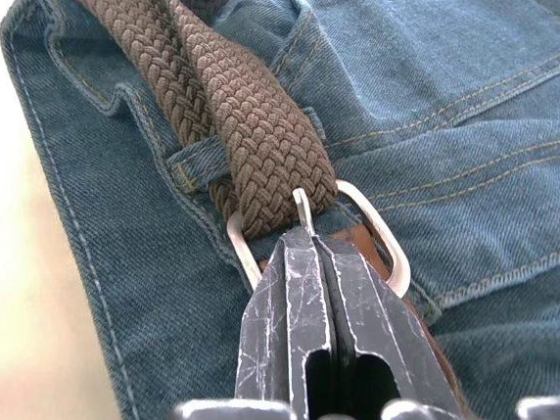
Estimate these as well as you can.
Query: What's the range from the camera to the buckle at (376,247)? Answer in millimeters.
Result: 108 mm
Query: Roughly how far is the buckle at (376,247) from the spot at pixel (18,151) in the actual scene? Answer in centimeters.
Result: 11.5 cm
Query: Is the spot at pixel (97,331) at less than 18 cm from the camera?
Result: Yes
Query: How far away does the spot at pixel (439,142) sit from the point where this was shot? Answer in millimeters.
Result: 134 mm
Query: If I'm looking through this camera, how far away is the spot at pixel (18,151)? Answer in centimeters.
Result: 12.2 cm
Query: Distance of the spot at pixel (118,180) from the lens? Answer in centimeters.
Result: 12.0 cm
